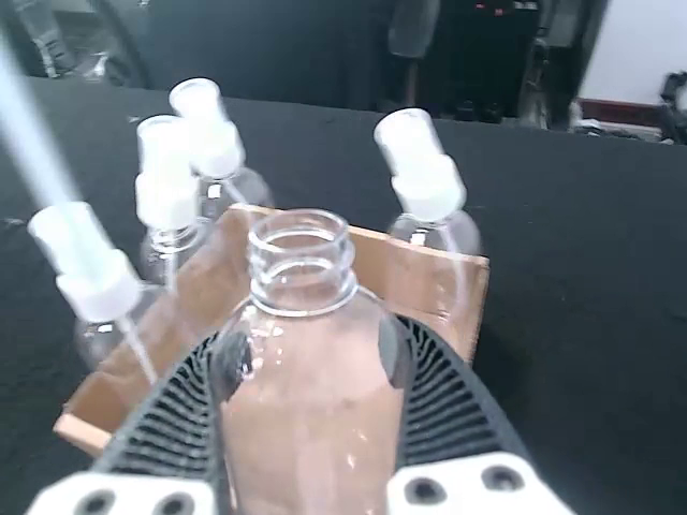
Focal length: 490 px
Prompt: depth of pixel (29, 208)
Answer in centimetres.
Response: 39.4 cm

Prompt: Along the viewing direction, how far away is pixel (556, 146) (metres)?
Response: 0.383 m

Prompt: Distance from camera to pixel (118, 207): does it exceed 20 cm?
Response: Yes

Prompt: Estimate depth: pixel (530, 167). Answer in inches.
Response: 14.5 in

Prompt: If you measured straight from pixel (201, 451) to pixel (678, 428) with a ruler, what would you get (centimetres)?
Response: 24.4 cm

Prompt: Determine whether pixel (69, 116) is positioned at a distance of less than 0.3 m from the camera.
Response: No

